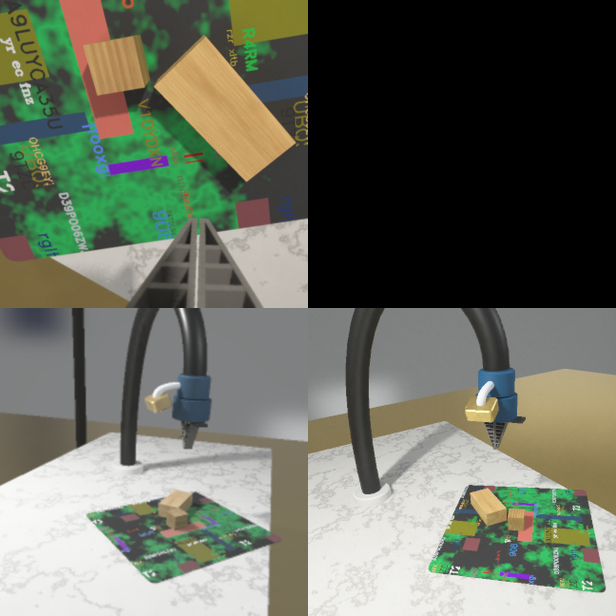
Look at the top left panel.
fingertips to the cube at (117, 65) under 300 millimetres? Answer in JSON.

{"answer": true}

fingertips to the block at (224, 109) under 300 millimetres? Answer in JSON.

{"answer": true}

